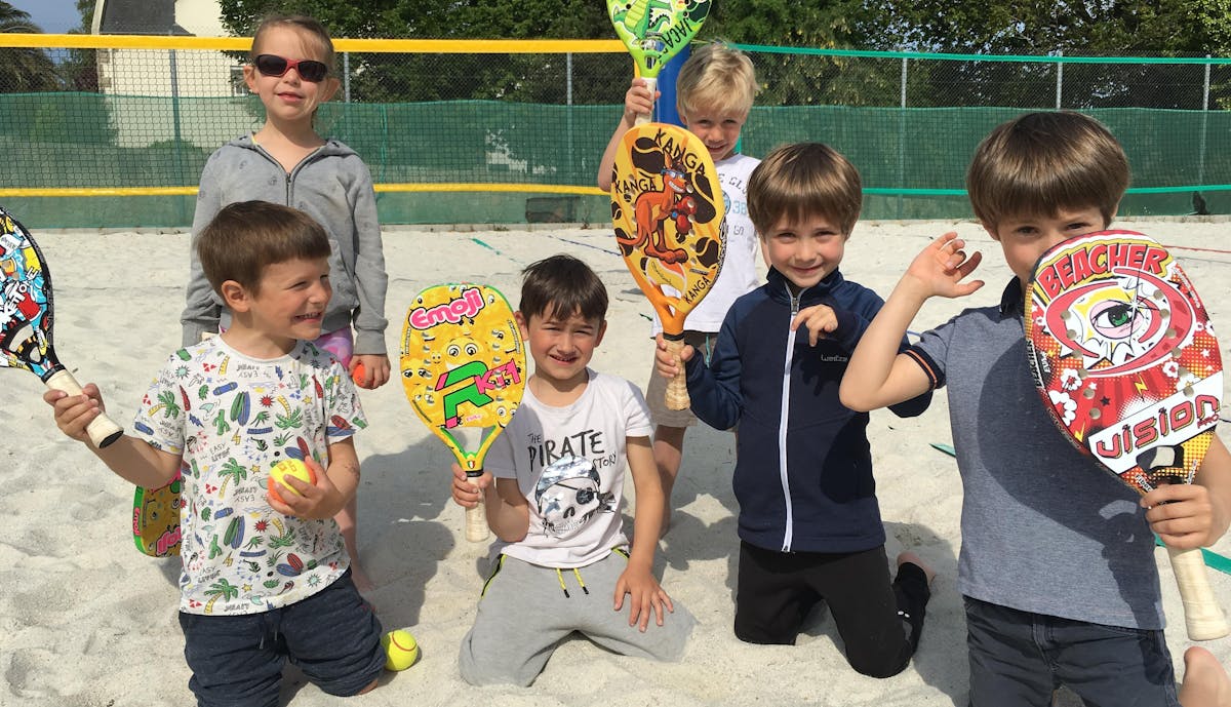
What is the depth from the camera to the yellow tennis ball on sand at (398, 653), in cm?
278.9
